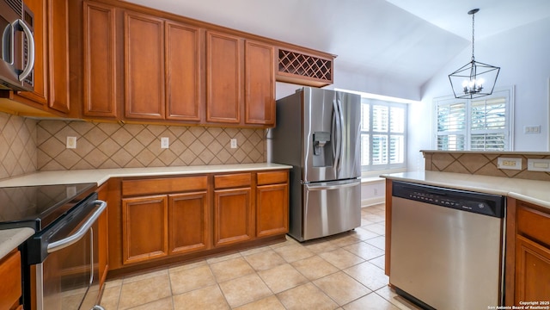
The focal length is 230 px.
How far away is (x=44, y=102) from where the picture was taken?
1.49m

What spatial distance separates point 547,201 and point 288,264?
5.91ft

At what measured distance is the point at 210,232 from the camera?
2.25 metres

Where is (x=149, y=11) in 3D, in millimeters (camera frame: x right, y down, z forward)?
(-1172, -1342, 2123)

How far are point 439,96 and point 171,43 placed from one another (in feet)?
16.4

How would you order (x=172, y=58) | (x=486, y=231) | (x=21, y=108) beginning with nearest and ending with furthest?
(x=486, y=231), (x=21, y=108), (x=172, y=58)

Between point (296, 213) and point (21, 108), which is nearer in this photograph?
point (21, 108)

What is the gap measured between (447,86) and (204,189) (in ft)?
16.4

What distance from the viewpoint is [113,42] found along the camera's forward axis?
6.64 ft

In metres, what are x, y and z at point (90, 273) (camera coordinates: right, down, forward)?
(-1.05, 0.67, 1.29)

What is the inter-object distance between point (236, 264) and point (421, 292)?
1.50 meters

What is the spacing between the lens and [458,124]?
4.36 metres

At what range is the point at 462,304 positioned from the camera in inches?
52.0

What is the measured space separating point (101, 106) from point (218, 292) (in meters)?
1.88

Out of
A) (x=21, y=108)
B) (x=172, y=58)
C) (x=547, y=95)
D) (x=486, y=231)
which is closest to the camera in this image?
(x=486, y=231)

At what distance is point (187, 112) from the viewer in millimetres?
2336

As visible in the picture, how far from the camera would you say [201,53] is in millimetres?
2371

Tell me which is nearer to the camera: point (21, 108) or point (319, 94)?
point (21, 108)

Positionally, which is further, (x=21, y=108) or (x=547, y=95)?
(x=547, y=95)

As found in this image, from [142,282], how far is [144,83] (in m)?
1.77

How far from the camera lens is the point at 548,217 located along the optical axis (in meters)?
0.98

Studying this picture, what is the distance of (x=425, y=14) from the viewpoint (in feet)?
10.4

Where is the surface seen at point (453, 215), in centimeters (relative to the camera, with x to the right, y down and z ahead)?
(107, 36, 136)
